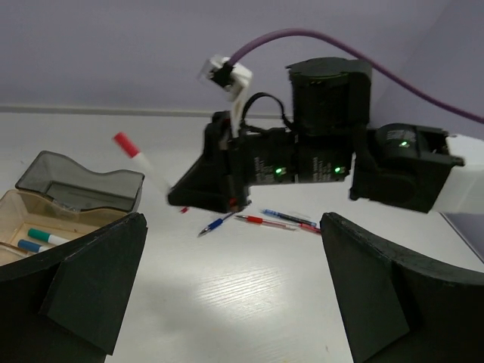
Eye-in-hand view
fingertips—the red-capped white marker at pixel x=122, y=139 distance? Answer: roughly 8.9 inches
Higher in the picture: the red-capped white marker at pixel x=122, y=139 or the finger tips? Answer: In the picture, the red-capped white marker at pixel x=122, y=139 appears higher than the finger tips.
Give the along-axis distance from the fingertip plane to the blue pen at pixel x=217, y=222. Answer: About 8.0 inches along the axis.
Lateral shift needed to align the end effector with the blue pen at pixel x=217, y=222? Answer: 1.6 inches left or so.
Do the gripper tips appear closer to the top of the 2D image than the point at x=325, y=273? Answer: Yes.
